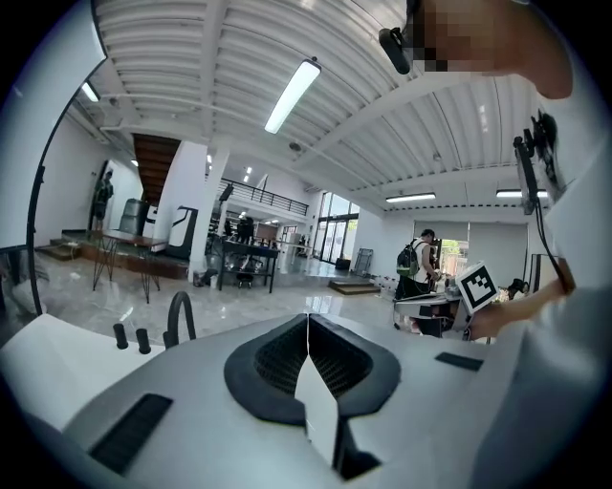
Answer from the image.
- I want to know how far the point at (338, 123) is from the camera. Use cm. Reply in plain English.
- About 175 cm.
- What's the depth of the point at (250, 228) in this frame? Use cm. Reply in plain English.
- About 342 cm.
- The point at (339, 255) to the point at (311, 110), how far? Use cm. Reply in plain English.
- Looks like 491 cm.
